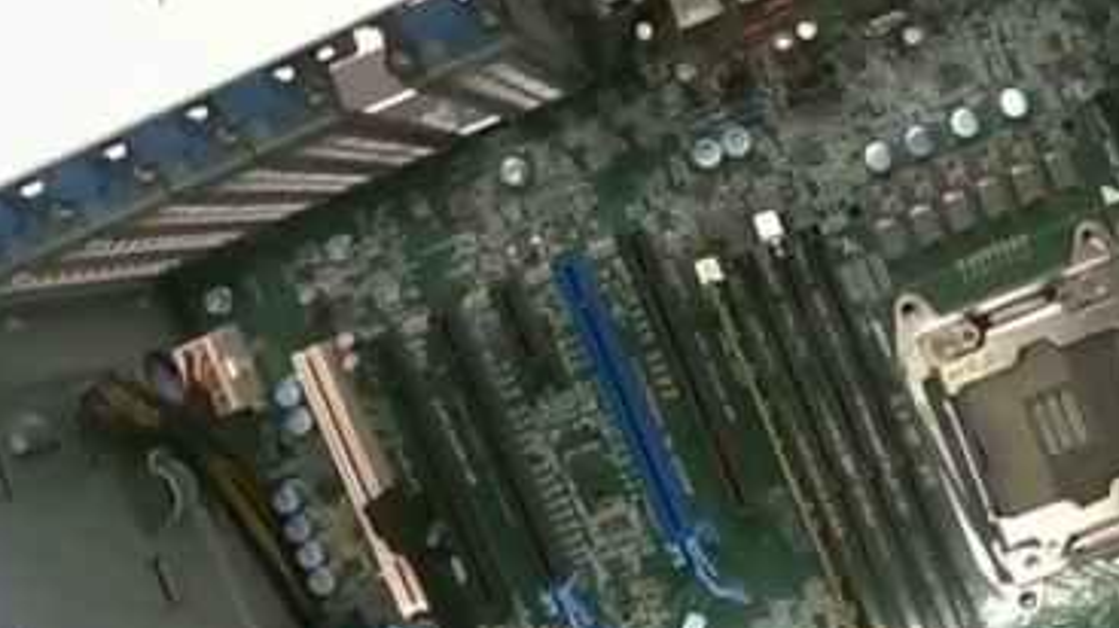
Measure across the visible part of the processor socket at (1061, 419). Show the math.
Physical span ≈ 8.3 cm
Edges: (1013, 290), (1111, 553)
Apparent span = √((1111 - 1013)² + (553 - 290)²) = 281 px
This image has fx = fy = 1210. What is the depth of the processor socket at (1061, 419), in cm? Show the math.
Distance from the camera = focal length · physical span / apparent span = 1210 · 8.3 / 281 = 35.7 cm
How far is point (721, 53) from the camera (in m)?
0.35
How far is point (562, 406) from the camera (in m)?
0.36
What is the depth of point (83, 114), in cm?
21.2
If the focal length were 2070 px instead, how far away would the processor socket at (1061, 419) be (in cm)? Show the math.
Distance from the camera = focal length · physical span / apparent span = 2070 · 8.3 / 281 = 61.1 cm
